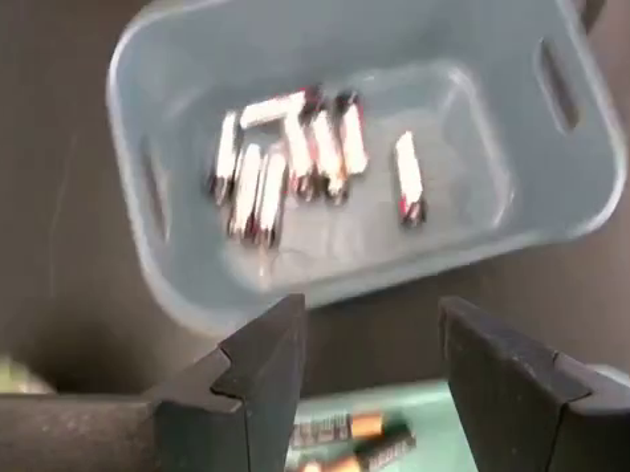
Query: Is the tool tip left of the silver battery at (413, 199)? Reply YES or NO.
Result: YES
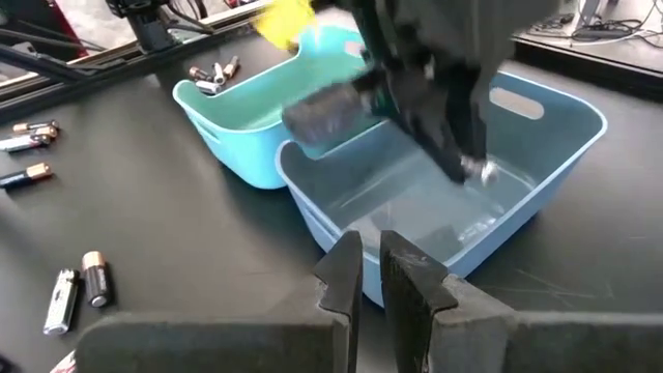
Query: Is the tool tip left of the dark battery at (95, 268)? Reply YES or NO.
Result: NO
